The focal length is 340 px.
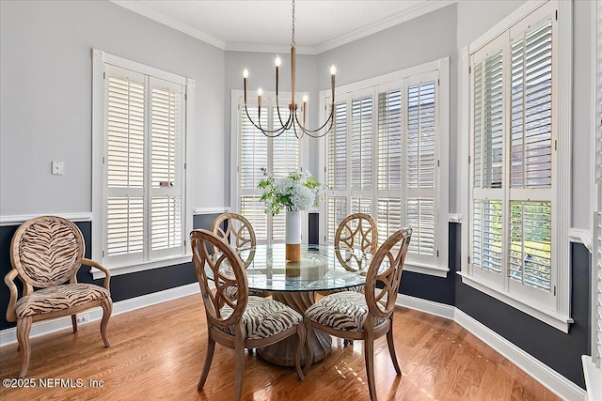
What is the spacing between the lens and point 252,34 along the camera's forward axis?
13.3ft

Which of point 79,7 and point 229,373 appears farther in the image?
point 79,7

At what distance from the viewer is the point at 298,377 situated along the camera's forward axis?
217 centimetres

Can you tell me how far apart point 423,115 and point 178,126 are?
8.76ft

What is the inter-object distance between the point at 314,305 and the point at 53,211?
2366 mm

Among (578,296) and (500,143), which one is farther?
(500,143)

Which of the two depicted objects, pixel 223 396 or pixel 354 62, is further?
pixel 354 62

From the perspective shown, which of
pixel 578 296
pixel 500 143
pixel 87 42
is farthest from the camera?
pixel 87 42

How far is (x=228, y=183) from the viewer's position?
14.4 ft

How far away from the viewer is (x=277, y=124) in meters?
4.32

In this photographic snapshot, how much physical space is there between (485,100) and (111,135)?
3.37 meters

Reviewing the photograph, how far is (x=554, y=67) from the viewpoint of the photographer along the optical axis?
2.08 metres

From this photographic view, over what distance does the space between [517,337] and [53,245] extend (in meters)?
3.60

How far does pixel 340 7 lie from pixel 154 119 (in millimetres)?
2252

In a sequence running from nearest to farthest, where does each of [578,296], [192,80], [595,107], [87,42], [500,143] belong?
[595,107] → [578,296] → [500,143] → [87,42] → [192,80]

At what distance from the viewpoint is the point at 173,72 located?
382cm

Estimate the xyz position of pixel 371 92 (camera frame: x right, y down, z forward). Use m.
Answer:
(0.79, -1.22, 3.85)

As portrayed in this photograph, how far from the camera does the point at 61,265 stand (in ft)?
9.08

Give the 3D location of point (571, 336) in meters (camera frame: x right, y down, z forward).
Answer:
(1.57, 0.79, 1.99)

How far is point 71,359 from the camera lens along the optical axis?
244cm

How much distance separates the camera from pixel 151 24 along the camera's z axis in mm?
3607

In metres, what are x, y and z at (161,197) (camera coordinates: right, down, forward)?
(-1.52, -0.03, 3.71)

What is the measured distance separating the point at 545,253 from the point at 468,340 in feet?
3.33
